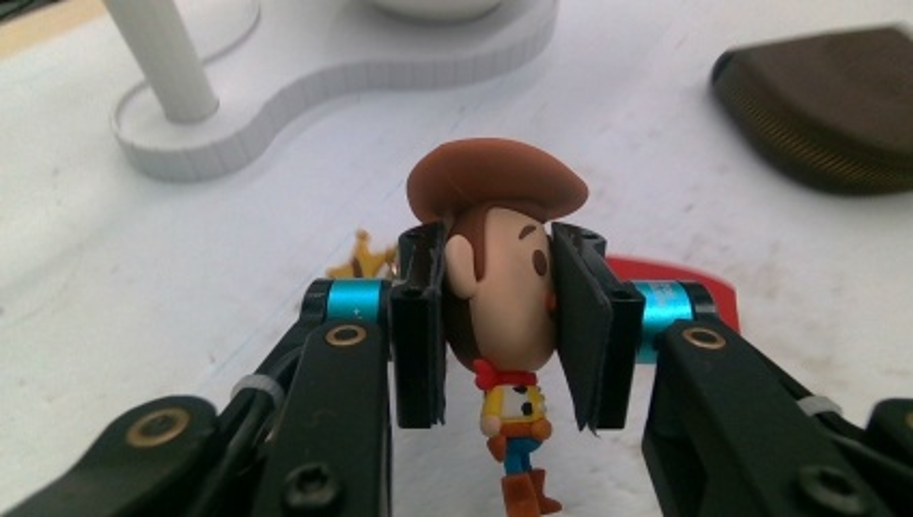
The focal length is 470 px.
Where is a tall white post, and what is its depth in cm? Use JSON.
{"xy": [179, 91], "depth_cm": 17.4}
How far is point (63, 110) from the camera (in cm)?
20.1
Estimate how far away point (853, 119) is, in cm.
18.2
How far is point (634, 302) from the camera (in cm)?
7.2
